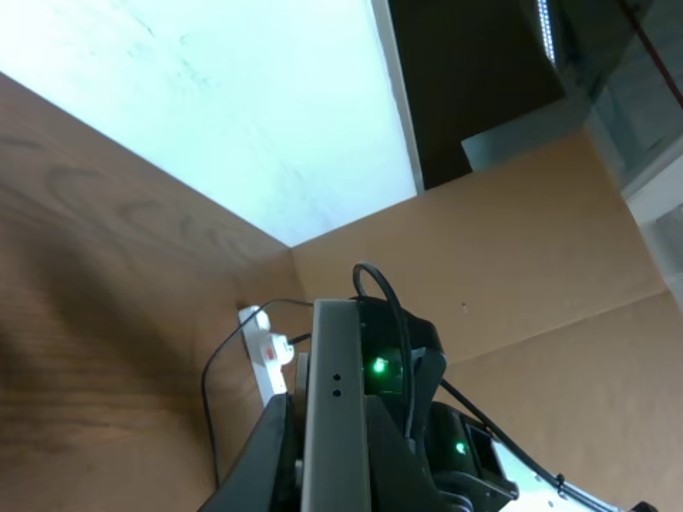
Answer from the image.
Query: Can you tell me which is farther away, the point at (323,104) or the point at (399,295)?
Result: The point at (399,295).
Query: I want to know how far the point at (646,273) is from the camera. Measure in centimeters.
Result: 93.3 centimeters.
Query: Which is more close to camera, the point at (266,488) or the point at (484,177)?
Result: The point at (266,488).
Query: What distance separates the point at (64,428) from the camera? Measure in centimeters.
Result: 36.1 centimeters.
Query: Depth estimate for the point at (504,171), please. Measure in centimeters.
Result: 106.6 centimeters.
Query: I'm wondering how far the point at (64,428) is from the point at (323,104). Measure in centimeters.
Result: 51.2 centimeters.
